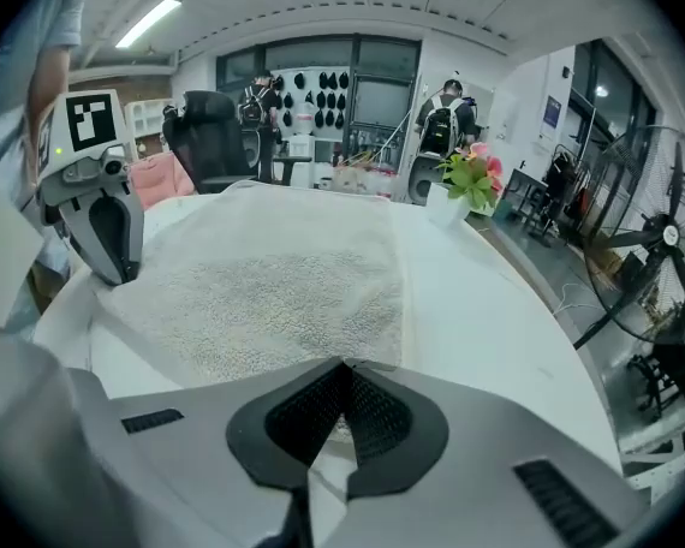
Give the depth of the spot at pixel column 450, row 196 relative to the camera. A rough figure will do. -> around 10 in
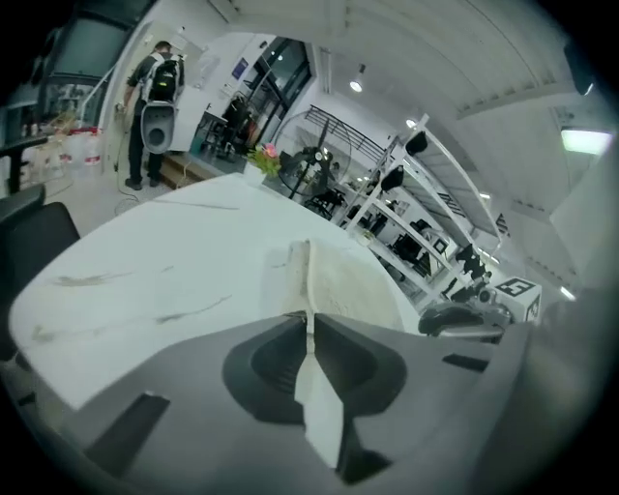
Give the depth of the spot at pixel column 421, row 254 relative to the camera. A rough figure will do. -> around 98 in
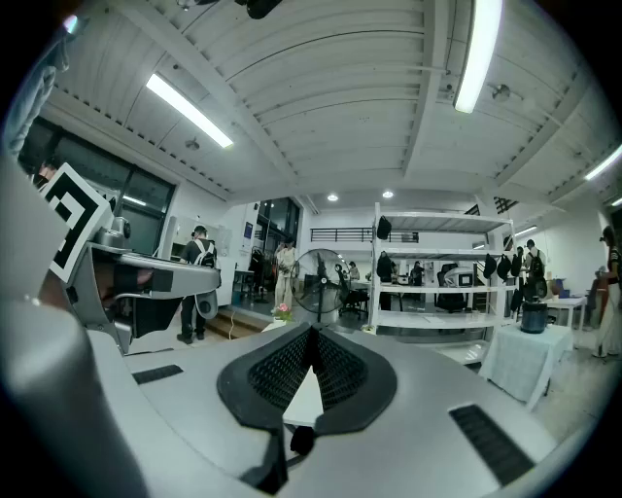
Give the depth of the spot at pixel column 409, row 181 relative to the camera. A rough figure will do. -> around 80 in
